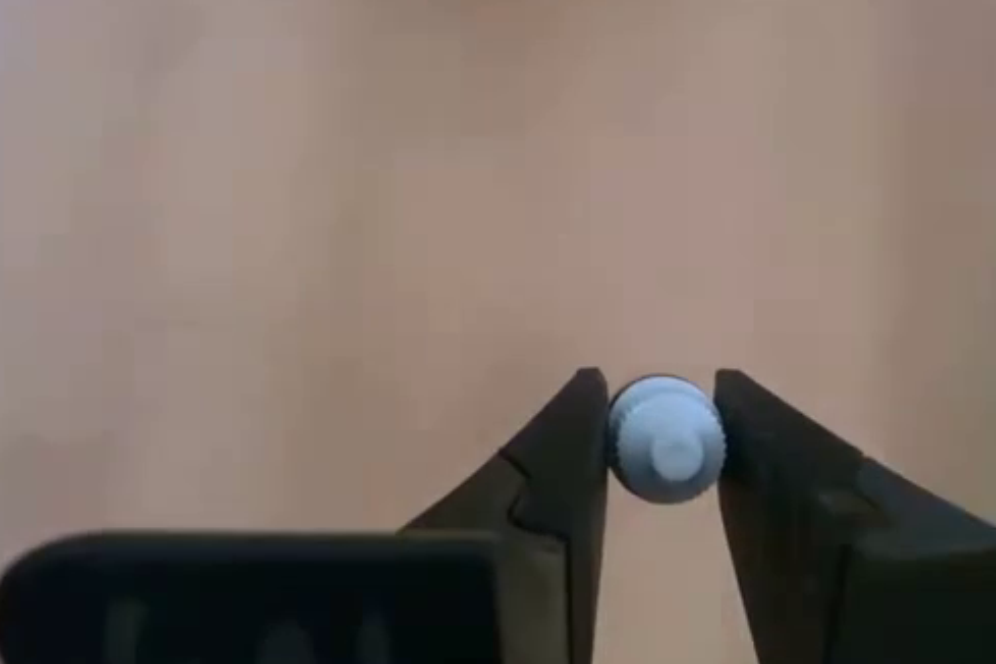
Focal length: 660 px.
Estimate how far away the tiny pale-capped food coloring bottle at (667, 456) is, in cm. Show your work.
Physical span ≈ 1.8 cm
Opposite edges: (667, 377), (667, 504)
Span in pixels = 504 - 377 = 127 px
Distance = focal length · physical span / span in pixels = 660 · 1.8 / 127 = 9.4 cm
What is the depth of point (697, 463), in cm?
8.9
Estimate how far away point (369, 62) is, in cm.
21.2
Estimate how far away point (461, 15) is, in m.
0.218
